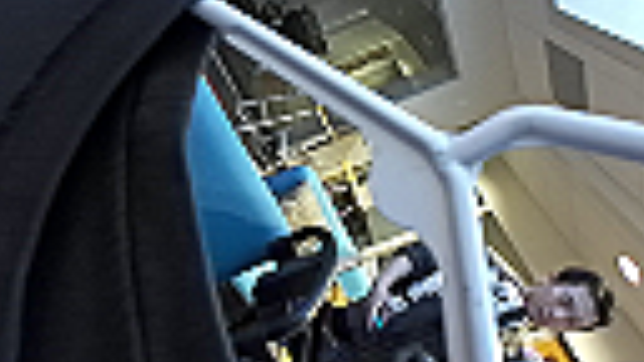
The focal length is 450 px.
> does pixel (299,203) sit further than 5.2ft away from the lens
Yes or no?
yes
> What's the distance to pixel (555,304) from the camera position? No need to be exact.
5ft
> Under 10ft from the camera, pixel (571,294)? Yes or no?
yes
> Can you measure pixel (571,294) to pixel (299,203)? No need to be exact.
4ft
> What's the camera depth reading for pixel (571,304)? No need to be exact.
5ft
